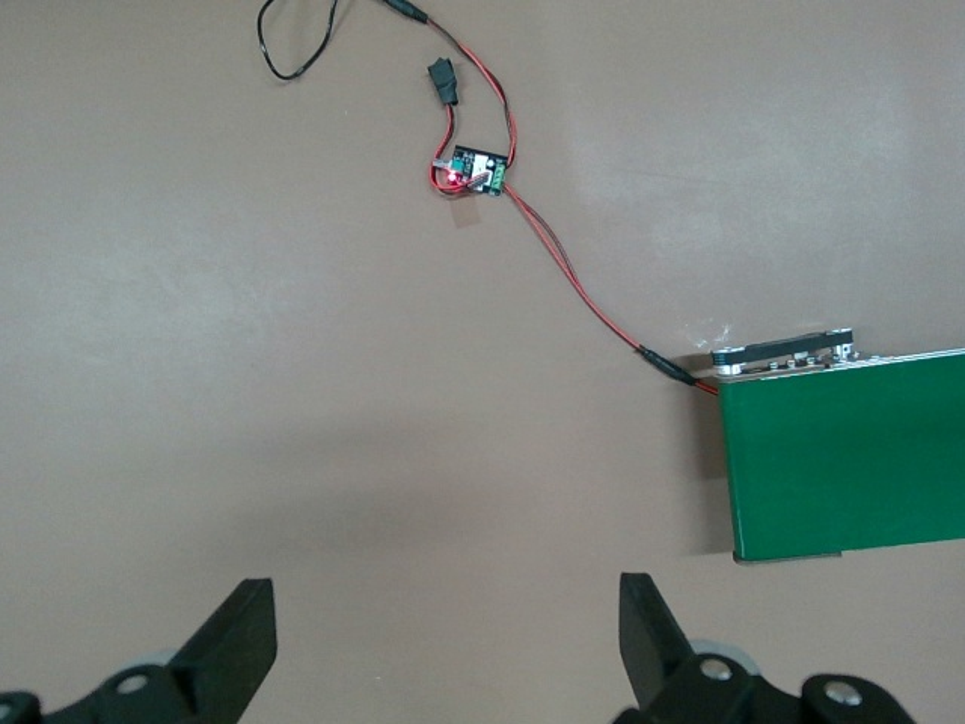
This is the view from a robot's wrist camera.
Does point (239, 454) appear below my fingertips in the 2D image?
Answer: No.
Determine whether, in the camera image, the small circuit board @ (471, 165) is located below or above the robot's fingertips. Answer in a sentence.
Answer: The small circuit board @ (471, 165) appears above the robot's fingertips in the camera image.
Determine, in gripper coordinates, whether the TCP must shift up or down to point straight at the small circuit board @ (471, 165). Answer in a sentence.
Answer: In the gripper's frame, the vertical direction toward the small circuit board @ (471, 165) is up.
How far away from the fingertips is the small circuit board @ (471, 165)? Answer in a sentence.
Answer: From the fingertips, the distance to the small circuit board @ (471, 165) comes to 0.430 metres.
